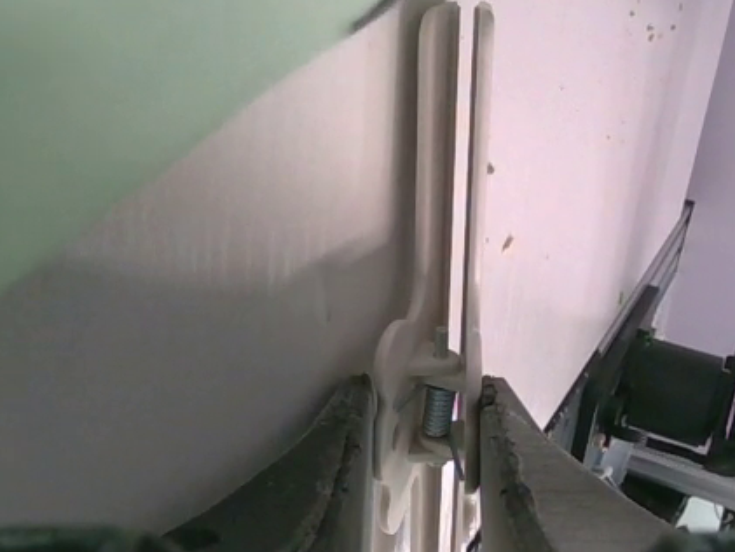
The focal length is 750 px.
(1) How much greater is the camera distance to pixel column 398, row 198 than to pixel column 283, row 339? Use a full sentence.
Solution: Taking pixel column 283, row 339 as the reference, pixel column 398, row 198 is farther away by 2.4 cm.
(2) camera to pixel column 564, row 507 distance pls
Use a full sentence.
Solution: Pixel column 564, row 507 appears at a camera distance of 8.0 cm.
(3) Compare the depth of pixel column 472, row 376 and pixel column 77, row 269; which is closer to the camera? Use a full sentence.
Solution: Comparing pixel column 472, row 376 and pixel column 77, row 269, the smaller distance from the camera belongs to pixel column 77, row 269.
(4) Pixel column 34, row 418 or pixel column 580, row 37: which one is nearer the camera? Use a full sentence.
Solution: In the depth comparison of pixel column 34, row 418 and pixel column 580, row 37, the closer one is pixel column 34, row 418.
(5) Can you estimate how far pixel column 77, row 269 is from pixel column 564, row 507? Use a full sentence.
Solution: The Euclidean distance from pixel column 564, row 507 to pixel column 77, row 269 measures 5.9 cm.
